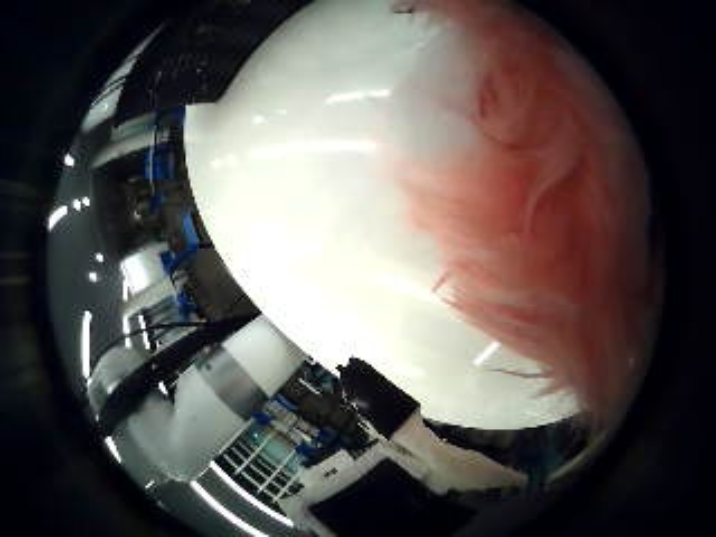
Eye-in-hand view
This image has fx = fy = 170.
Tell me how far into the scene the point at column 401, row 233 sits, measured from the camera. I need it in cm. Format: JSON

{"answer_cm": 8.2}

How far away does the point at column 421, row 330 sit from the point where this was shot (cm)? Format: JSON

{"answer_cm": 9.7}

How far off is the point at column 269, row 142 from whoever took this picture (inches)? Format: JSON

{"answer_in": 3.8}

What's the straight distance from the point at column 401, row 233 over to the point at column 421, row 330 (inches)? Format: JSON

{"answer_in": 2.4}

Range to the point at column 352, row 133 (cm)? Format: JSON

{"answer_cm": 7.3}

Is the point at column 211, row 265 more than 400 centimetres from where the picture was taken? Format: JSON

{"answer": false}

